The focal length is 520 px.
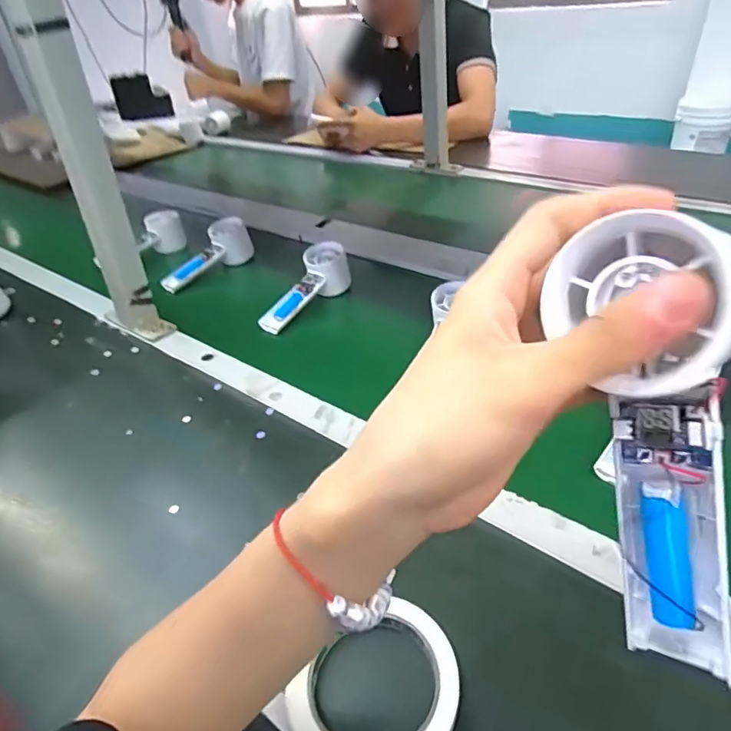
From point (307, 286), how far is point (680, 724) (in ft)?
1.857

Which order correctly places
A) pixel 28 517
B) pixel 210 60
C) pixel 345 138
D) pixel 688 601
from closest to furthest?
pixel 688 601, pixel 28 517, pixel 345 138, pixel 210 60

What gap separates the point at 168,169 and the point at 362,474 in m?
1.502

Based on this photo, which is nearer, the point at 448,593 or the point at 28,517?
the point at 448,593

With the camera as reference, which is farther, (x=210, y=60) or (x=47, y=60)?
(x=210, y=60)

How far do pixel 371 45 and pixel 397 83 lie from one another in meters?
0.112

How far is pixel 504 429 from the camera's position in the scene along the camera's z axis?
155mm

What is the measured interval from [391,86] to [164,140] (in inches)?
25.98

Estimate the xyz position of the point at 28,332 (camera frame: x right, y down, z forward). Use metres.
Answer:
(-0.470, -0.047, 0.720)

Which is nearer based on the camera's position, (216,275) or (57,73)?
(57,73)

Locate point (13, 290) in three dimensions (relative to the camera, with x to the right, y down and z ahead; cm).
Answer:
(-53.4, -11.3, 78.4)

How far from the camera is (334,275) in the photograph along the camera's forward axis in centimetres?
71.0

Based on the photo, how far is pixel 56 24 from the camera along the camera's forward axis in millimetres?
507

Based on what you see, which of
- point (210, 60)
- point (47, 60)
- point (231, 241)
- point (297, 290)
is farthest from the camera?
point (210, 60)

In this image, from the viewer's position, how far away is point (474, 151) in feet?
4.020

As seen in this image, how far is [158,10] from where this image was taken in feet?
5.422

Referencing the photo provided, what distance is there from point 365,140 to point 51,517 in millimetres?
988

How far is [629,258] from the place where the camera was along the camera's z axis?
16.9cm

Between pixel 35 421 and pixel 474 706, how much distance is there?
49.2 centimetres

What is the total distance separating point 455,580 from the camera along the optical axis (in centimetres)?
38.7

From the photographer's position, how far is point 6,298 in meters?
0.759

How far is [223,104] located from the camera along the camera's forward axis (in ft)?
5.664

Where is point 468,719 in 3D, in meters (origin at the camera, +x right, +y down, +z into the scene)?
(0.070, 0.241, 0.352)
